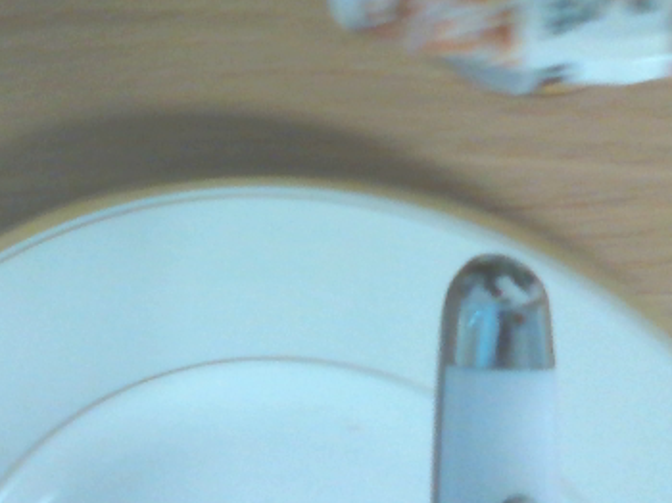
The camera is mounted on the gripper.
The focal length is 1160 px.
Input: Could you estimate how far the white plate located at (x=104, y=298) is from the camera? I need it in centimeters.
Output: 27 cm.
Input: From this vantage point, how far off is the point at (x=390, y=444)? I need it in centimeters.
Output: 28 cm.
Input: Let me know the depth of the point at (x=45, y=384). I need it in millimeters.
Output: 268 mm.
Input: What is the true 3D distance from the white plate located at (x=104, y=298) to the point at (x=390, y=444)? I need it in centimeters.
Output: 8 cm.
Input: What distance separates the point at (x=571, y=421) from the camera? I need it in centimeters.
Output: 28 cm.
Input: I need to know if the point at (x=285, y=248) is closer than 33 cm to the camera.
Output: Yep.
